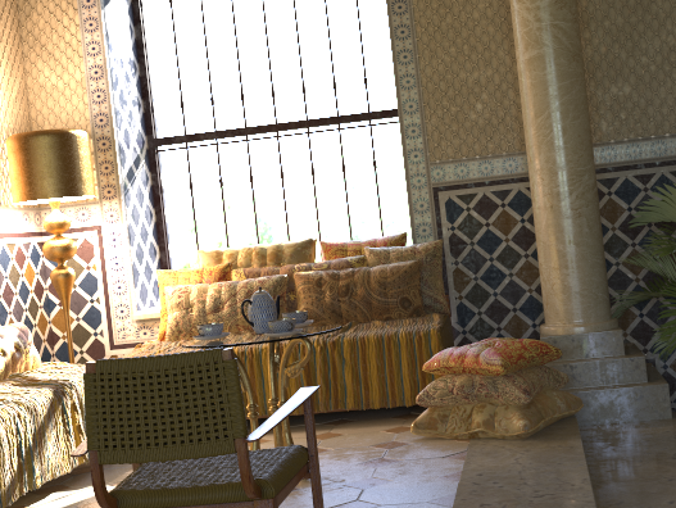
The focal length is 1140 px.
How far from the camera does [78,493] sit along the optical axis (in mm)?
8017

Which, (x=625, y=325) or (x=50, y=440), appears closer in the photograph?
(x=50, y=440)

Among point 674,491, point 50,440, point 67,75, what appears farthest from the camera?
point 67,75

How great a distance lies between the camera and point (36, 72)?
11.3 metres

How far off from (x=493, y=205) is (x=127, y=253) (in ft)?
11.8

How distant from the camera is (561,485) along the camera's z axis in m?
6.64

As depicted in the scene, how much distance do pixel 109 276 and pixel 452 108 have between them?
147 inches

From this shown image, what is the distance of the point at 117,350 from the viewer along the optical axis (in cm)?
1130

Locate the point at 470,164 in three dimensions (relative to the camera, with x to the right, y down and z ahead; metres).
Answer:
(1.25, -0.84, 10.65)

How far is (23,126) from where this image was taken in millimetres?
11221

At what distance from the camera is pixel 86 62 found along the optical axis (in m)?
11.2

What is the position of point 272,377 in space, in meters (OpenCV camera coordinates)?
(-0.45, 0.85, 7.88)

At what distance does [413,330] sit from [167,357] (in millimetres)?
5205

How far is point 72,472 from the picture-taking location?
8.83 metres

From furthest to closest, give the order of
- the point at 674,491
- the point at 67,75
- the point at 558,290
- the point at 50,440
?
the point at 67,75, the point at 558,290, the point at 50,440, the point at 674,491

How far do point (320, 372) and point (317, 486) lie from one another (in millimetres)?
4399

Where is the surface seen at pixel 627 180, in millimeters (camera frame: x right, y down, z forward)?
(2685, -683, 10419)

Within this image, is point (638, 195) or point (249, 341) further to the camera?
point (638, 195)

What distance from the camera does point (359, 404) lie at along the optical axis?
953 centimetres

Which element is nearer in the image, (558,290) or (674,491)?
(674,491)

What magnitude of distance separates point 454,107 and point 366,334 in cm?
246

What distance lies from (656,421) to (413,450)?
7.43 ft

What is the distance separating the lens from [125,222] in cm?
1126
